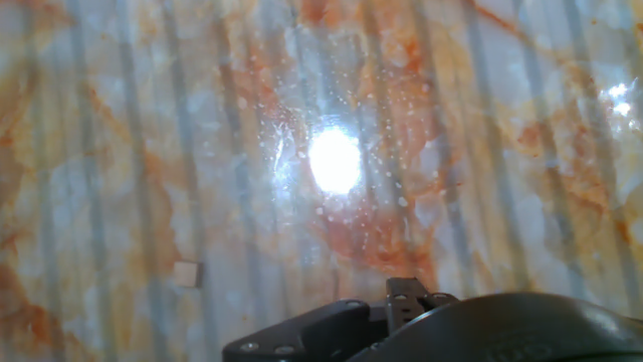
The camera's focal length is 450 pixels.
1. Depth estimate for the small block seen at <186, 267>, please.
40.4 centimetres
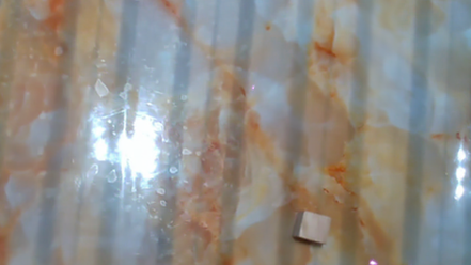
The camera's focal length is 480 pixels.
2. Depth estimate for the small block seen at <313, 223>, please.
34.3 centimetres
